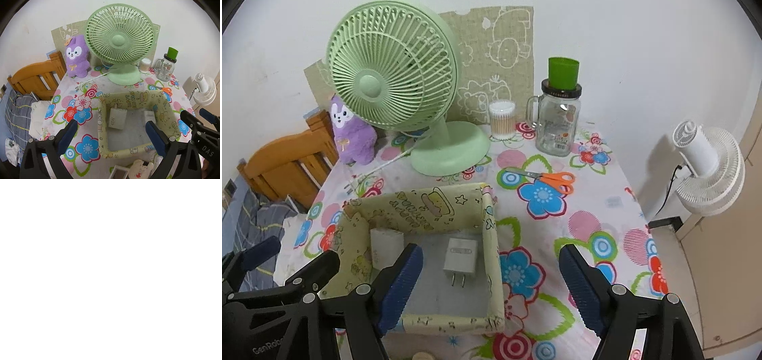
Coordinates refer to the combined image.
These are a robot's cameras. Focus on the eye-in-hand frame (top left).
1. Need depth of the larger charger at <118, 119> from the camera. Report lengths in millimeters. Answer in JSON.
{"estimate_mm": 233}
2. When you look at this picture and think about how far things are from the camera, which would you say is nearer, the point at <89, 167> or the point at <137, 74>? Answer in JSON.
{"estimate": "point at <89, 167>"}
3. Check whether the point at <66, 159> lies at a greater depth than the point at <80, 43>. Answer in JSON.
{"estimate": false}
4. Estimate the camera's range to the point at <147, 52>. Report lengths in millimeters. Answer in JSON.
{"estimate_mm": 232}
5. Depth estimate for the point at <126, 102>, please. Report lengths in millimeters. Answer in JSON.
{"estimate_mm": 246}
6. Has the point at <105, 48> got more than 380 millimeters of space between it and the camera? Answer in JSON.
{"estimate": false}
